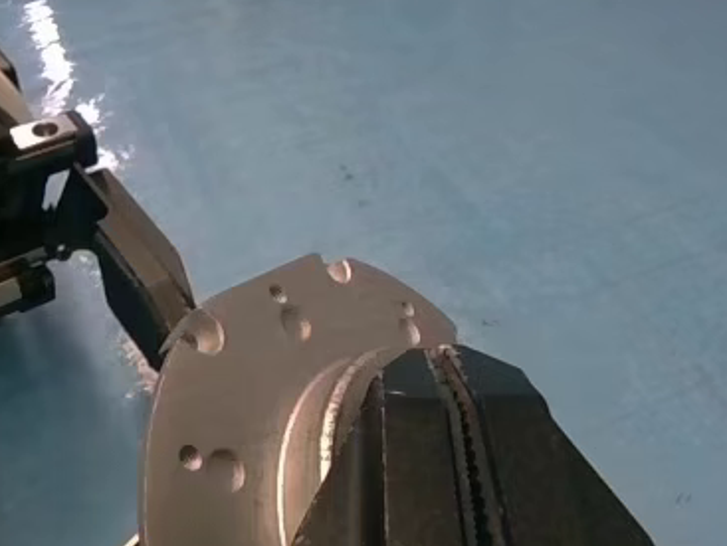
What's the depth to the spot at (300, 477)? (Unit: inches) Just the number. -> 3.8
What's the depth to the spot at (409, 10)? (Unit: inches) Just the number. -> 18.5
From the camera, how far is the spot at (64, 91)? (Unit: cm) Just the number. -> 41.3
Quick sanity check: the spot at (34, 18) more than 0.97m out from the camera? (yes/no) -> No.
